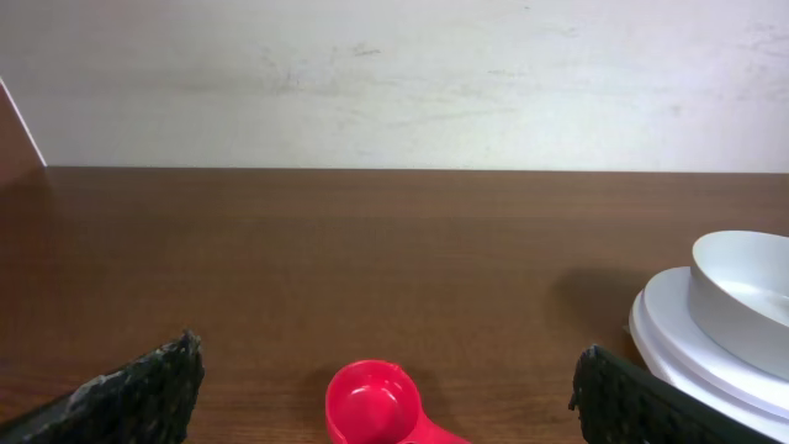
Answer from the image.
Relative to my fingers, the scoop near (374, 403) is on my left.
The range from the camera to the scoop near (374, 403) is 0.264 metres.
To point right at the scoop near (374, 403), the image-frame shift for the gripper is down.
